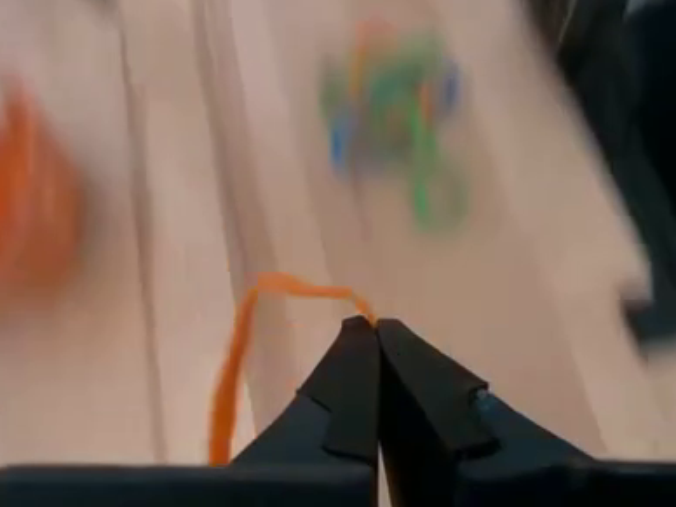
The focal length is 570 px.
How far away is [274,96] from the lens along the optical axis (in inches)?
12.30

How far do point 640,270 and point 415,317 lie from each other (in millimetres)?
99

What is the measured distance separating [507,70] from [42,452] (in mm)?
296

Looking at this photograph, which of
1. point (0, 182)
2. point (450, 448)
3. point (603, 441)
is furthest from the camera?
point (0, 182)

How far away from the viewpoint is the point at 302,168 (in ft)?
0.96

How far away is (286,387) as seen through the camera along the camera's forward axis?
0.823ft

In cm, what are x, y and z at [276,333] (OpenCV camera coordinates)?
(-2.9, 3.7, 26.1)

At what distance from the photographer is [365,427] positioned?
65mm

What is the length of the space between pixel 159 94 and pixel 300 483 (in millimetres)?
326

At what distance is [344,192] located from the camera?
28.4cm

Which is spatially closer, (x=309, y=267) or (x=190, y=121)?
(x=309, y=267)

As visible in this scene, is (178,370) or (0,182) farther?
(0,182)

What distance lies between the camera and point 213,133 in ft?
1.01

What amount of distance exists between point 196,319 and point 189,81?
0.14 m

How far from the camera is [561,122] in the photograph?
0.926 feet

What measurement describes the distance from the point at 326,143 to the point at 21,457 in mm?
211

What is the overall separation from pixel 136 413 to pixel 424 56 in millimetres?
234

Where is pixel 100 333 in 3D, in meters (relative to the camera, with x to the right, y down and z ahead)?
(-0.117, 0.039, 0.273)

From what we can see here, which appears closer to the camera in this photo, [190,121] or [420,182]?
[420,182]

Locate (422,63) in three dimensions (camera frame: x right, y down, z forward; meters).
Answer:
(0.045, -0.103, 0.307)

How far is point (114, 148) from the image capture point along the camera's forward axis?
1.033 ft

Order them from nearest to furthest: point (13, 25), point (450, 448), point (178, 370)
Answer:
1. point (450, 448)
2. point (178, 370)
3. point (13, 25)

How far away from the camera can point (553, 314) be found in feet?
0.81
